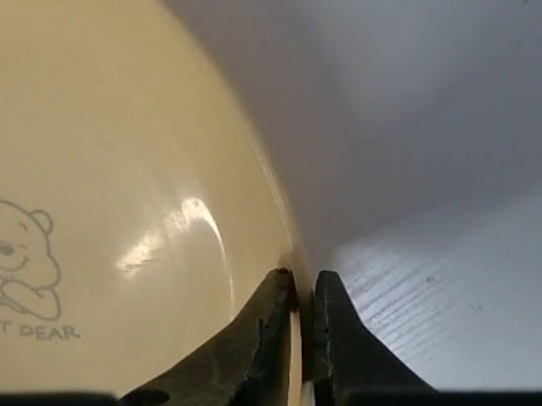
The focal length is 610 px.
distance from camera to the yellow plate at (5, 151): 7 inches
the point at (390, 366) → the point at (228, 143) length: 3 inches
